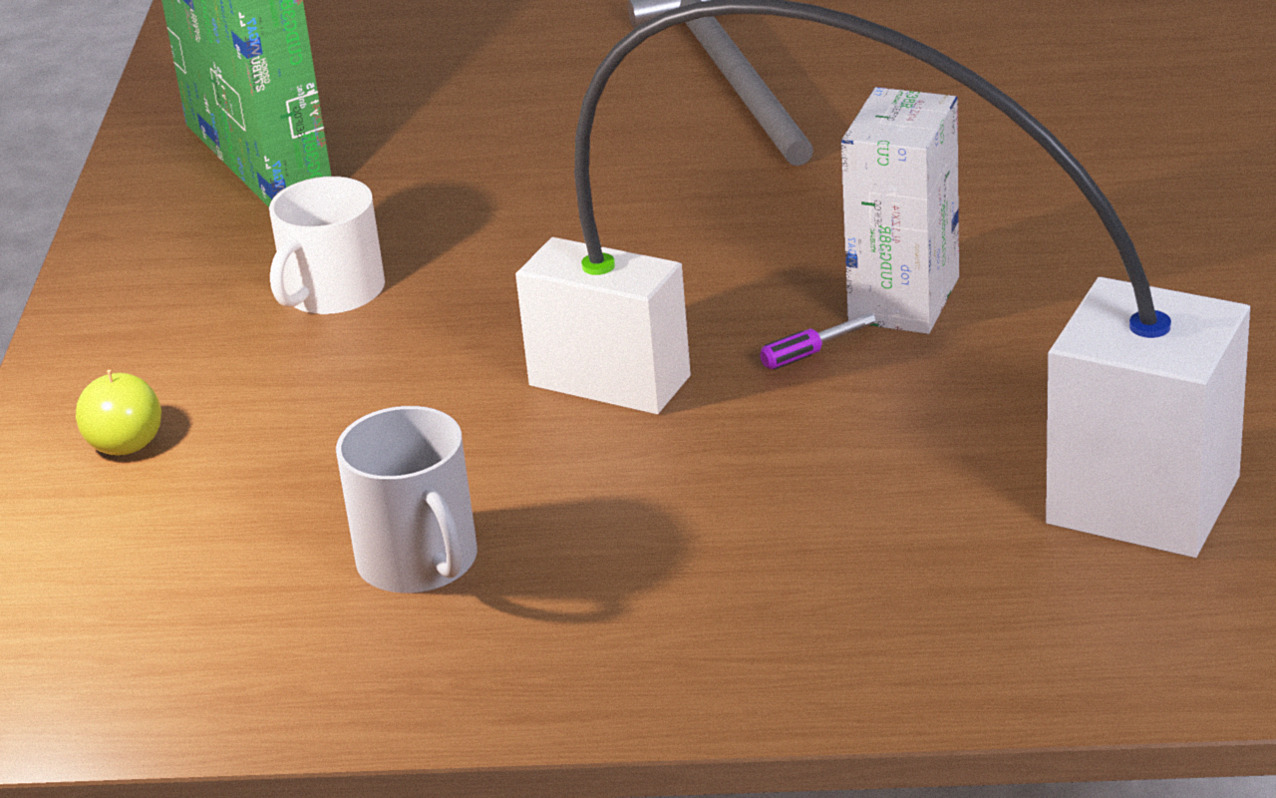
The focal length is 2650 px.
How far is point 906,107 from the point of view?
2004mm

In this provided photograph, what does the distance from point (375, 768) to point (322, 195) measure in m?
0.634

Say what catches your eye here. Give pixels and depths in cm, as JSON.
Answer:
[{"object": "screwdriver", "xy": [806, 342], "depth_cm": 201.5}]

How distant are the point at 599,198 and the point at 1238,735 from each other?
0.826 m

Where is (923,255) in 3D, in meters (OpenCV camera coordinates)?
(0.216, -0.108, 2.001)

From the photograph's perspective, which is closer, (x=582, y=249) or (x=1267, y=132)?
(x=582, y=249)

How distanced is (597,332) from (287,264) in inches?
11.98

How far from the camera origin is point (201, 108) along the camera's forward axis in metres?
2.356

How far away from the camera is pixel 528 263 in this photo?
77.63 inches

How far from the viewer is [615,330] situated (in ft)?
6.397

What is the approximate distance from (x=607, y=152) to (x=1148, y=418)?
71.8 centimetres

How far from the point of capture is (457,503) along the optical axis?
1.806 m

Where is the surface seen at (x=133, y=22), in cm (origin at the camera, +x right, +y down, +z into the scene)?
(-77.4, -57.7, 405.6)

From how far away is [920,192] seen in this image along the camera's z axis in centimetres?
197.0

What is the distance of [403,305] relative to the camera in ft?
6.999

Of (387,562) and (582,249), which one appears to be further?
(582,249)

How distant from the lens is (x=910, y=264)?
6.594 ft
